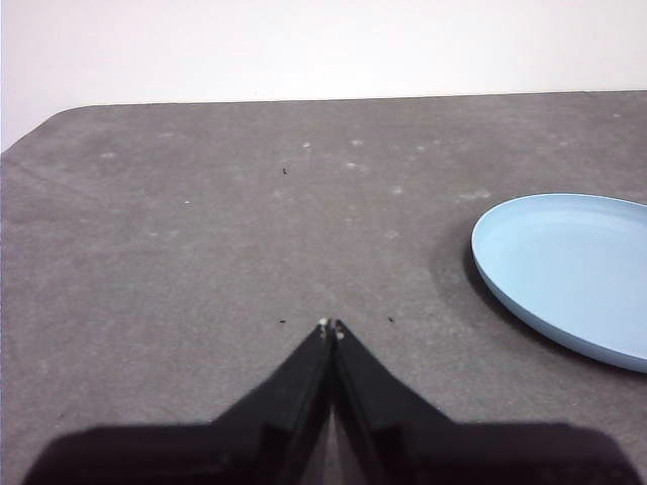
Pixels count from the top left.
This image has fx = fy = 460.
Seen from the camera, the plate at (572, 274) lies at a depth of 34.5 cm.
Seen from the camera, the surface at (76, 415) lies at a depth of 24.7 cm.
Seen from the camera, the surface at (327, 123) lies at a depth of 65.4 cm.
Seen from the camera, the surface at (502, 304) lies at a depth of 30.6 cm.
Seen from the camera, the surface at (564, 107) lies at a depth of 71.1 cm.
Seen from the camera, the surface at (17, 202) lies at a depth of 45.4 cm.
